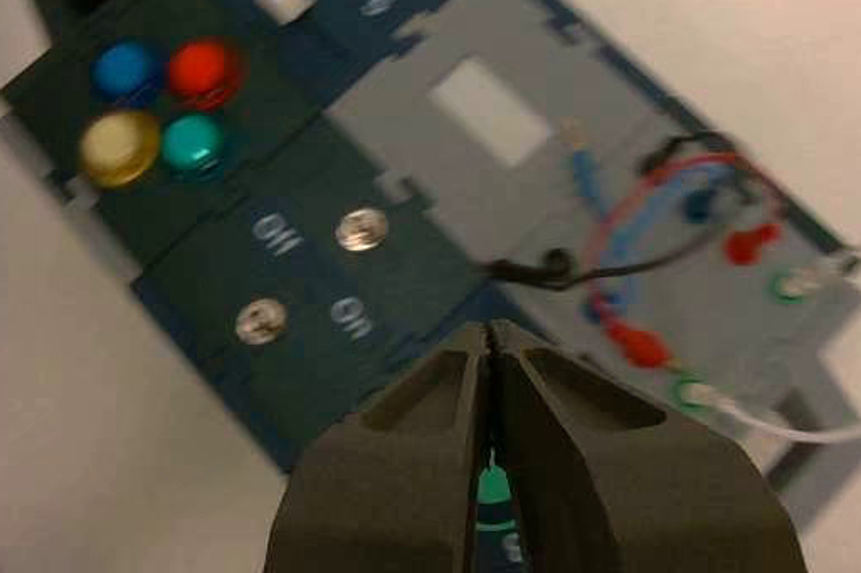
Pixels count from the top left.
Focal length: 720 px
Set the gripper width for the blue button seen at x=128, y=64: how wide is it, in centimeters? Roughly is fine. 3
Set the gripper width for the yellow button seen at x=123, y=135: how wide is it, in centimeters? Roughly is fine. 3
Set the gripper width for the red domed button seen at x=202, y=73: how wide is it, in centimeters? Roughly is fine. 3
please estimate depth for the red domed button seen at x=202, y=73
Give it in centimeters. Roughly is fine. 29
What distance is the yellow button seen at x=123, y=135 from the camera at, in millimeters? 291
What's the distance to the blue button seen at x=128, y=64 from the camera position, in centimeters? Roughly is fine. 30
